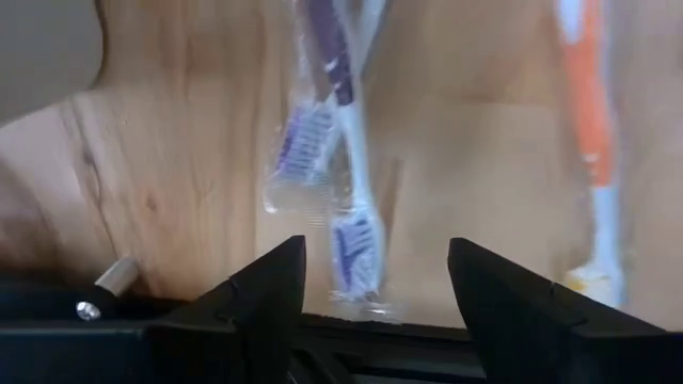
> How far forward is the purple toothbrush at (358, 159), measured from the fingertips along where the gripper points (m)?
0.030 meters
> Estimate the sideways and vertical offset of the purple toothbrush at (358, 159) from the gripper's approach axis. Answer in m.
left 0.005 meters and up 0.024 meters
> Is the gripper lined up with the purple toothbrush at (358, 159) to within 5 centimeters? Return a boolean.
true
